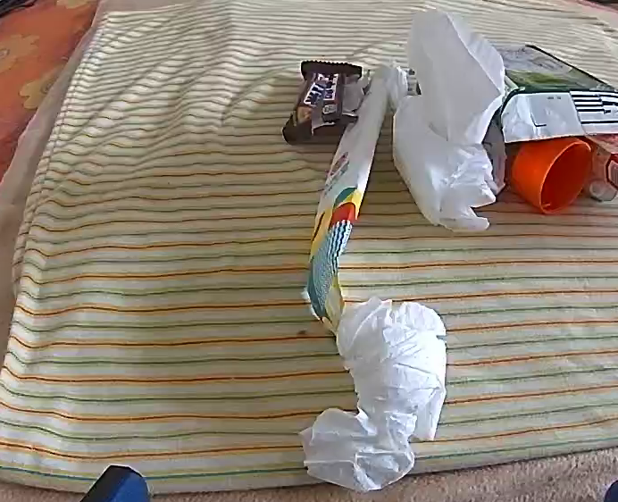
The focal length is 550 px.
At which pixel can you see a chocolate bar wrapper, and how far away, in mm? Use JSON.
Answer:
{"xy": [324, 102], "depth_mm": 313}

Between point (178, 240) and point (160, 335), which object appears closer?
point (160, 335)

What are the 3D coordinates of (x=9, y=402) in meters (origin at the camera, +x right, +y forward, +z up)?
(-0.125, 0.197, -0.058)

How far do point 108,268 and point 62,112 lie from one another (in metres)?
0.17

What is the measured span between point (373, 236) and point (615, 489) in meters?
0.19

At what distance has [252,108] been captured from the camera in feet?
1.14

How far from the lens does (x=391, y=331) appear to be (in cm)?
18.9

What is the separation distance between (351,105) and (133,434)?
0.698 ft

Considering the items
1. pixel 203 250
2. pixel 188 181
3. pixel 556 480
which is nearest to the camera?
pixel 556 480

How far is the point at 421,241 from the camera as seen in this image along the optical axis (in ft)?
0.88

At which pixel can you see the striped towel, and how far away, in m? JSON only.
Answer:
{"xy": [592, 310], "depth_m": 0.243}

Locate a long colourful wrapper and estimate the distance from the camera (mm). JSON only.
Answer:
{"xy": [338, 221], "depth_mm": 230}

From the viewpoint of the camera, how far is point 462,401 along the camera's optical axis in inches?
8.32

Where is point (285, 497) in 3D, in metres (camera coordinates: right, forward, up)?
(-0.010, 0.184, -0.088)

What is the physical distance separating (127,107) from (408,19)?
253mm

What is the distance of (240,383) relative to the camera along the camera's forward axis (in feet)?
0.71

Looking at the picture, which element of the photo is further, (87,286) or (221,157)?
(221,157)

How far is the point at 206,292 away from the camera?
0.25 m

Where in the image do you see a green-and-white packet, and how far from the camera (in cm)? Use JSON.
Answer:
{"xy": [565, 100], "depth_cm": 25.0}

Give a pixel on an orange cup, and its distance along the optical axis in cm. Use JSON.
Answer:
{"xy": [552, 173], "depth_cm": 28.0}

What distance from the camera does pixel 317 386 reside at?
217 mm

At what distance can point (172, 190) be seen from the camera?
11.57 inches

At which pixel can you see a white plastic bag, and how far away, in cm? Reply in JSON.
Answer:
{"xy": [449, 122], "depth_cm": 22.9}
